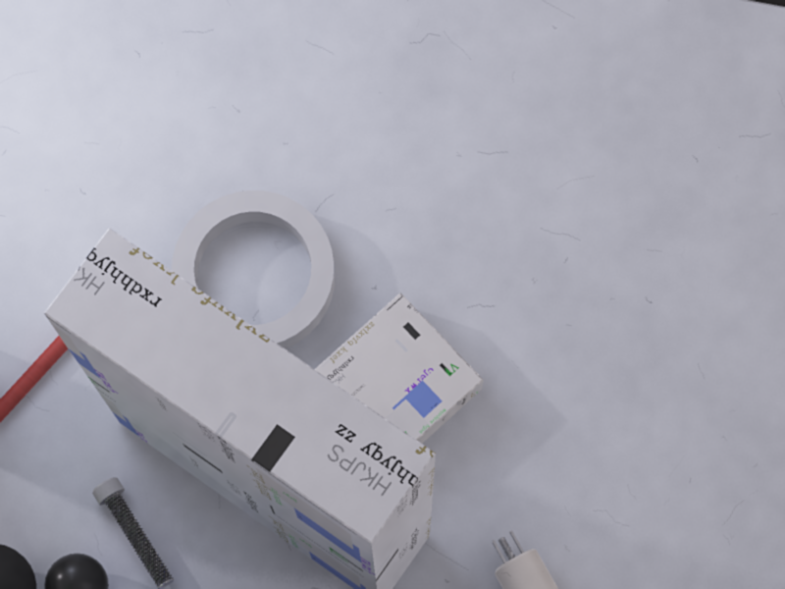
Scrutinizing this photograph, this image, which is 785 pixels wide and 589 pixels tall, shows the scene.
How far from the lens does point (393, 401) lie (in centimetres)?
136.4

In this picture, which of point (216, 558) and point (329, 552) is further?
point (216, 558)

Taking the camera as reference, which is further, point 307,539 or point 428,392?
point 428,392

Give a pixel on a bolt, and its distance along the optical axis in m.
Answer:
(131, 529), 1.362 m

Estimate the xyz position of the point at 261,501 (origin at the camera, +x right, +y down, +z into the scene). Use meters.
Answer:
(-0.075, 0.119, 1.240)

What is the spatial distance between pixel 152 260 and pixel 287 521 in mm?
215

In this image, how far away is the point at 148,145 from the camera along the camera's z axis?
143.9 cm

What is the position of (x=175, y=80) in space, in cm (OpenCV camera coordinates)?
(-14.6, -14.4, 145.0)

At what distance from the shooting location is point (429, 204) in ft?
4.68

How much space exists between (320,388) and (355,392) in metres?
0.28

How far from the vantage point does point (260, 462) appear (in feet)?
3.54

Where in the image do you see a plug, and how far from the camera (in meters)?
(522, 568), 1.336 meters

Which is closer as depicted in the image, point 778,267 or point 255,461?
point 255,461

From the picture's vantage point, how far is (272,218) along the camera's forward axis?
4.631 feet

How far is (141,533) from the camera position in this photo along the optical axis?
1.36 meters

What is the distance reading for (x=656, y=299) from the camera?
141.1 cm

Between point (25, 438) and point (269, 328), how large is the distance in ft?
0.57

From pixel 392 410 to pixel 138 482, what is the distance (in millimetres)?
170

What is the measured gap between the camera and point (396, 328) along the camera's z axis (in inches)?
54.15
